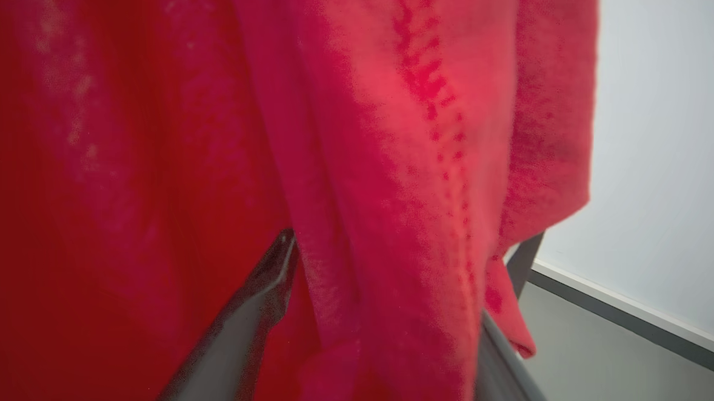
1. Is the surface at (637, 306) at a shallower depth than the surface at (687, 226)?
Nope
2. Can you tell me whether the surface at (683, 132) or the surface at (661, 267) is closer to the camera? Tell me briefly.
Looks like the surface at (683, 132).
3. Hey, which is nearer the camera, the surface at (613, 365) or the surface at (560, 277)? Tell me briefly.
The surface at (613, 365) is closer.
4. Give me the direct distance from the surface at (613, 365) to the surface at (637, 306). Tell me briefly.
The distance is about 5.5 in.
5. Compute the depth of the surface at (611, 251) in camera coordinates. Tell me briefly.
It's roughly 21.1 in from the lens.
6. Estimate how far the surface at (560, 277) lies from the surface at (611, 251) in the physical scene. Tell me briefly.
Roughly 4.7 in in a straight line.
